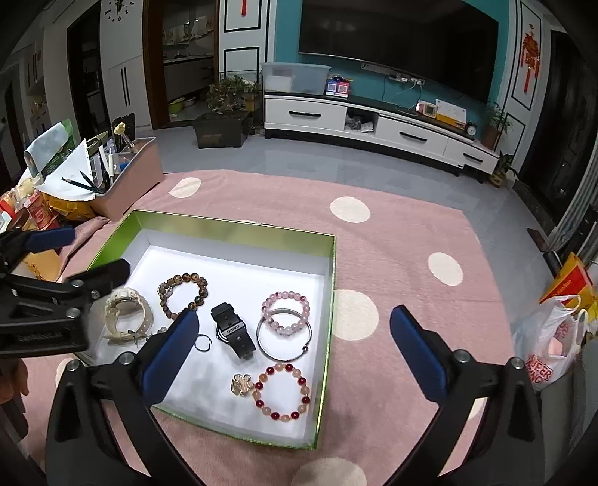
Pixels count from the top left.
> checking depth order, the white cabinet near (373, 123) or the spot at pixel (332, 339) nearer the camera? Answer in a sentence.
Looking at the white cabinet near (373, 123) and the spot at pixel (332, 339), what sits nearer the lens is the spot at pixel (332, 339).
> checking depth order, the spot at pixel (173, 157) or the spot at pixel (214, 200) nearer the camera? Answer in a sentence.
Looking at the spot at pixel (173, 157) and the spot at pixel (214, 200), what sits nearer the lens is the spot at pixel (214, 200).
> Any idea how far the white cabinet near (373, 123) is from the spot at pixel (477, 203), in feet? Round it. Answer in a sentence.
The white cabinet near (373, 123) and the spot at pixel (477, 203) sit about 3 feet from each other.
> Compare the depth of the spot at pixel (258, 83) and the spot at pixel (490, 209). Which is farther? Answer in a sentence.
Measured from the camera, the farther of the spot at pixel (258, 83) and the spot at pixel (490, 209) is the spot at pixel (258, 83).
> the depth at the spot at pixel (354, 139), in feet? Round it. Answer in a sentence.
From the viewpoint of this photo, the spot at pixel (354, 139) is 5 feet away.
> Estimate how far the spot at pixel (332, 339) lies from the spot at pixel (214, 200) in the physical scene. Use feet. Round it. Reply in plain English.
Straight-line distance, the spot at pixel (214, 200) to the spot at pixel (332, 339): 1 foot.
